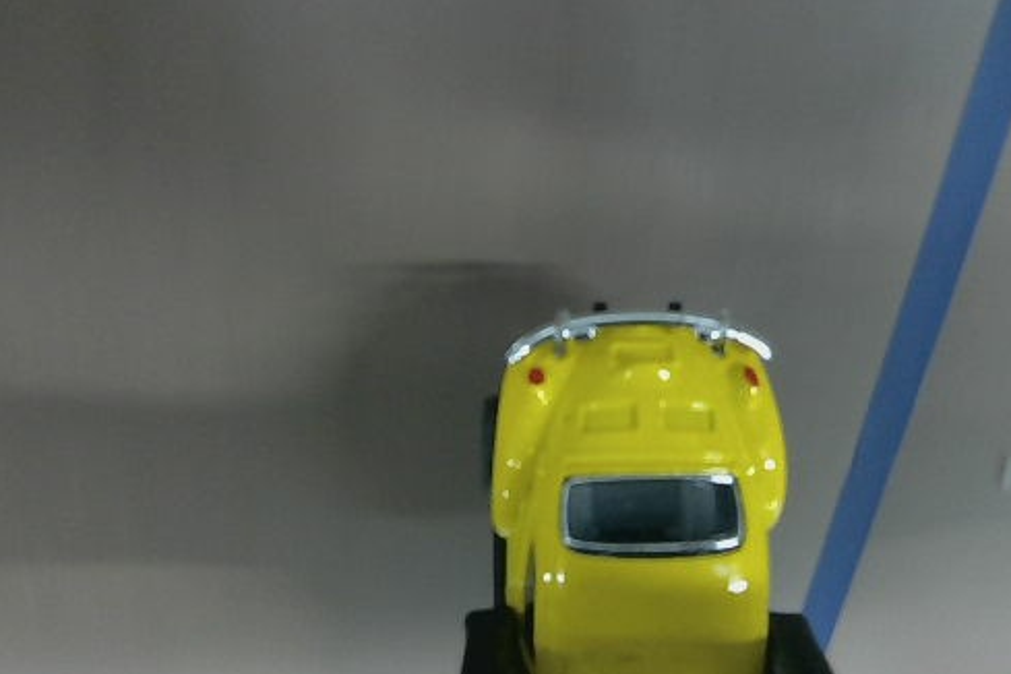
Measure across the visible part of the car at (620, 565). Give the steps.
Real size ≈ 4.3 cm
Edge pixels: (499, 565), (768, 565)
Apparent size = 768 - 499 = 269 px
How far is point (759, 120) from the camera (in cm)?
17.1
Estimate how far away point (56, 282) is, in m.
0.170
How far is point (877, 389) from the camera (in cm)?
20.3
